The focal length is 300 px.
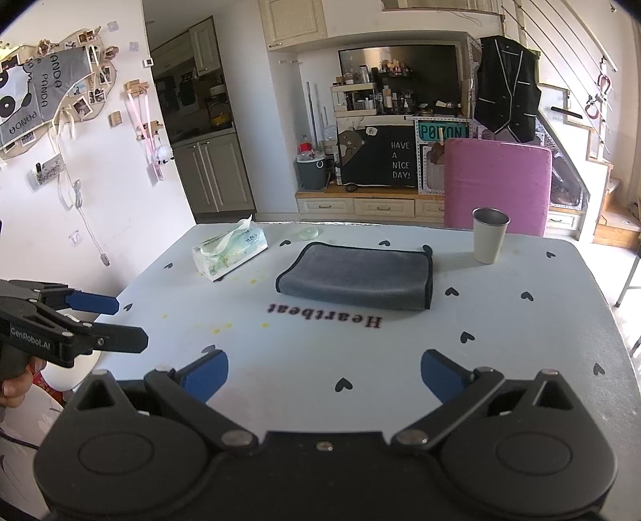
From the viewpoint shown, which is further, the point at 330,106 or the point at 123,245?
the point at 330,106

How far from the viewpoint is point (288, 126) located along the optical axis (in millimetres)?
2207

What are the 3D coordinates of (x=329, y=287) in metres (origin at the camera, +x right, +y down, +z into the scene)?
(0.005, 0.017, 0.563)

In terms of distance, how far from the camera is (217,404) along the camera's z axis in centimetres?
41.0

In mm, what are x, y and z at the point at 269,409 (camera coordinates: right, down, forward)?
(-83, 189, 396)

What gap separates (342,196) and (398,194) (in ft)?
1.458

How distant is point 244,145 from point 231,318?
7.150 ft

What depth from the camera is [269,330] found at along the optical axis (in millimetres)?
529

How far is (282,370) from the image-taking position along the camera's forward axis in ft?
1.477

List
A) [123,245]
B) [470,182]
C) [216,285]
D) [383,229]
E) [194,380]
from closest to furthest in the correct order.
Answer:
[194,380]
[216,285]
[383,229]
[123,245]
[470,182]

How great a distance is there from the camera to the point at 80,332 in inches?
5.26

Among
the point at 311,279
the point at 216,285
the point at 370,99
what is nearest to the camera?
the point at 311,279

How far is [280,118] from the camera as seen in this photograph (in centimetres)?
207.7

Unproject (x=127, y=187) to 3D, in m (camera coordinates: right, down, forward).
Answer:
(-0.877, -0.399, 1.052)

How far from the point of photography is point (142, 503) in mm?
34

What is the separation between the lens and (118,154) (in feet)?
3.180

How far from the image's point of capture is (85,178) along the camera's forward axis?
835mm

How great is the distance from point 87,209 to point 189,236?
50.9 cm

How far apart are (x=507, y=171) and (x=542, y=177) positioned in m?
0.269

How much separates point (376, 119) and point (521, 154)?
105.8cm

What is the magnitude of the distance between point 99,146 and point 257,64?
1.501m

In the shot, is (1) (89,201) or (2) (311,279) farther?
(1) (89,201)

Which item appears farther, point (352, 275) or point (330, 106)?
point (330, 106)
